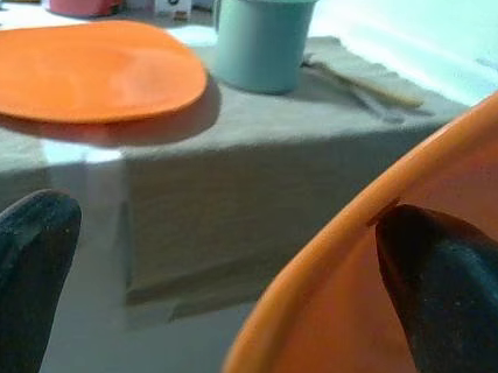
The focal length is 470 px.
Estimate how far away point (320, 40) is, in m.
0.582
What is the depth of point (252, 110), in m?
0.392
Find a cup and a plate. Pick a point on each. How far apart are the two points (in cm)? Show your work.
Cup: pixel (260, 16), depth ≈ 38.7 cm
Plate: pixel (97, 71), depth ≈ 41.4 cm
Difference in the image plane ≈ 14.4 cm
Depth difference = 41.4 - 38.7 = 2.7 cm
Total distance = √(difference in the image plane² + depth difference²) = √(14.4² + 2.7²) = 14.7 cm
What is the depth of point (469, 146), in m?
0.076
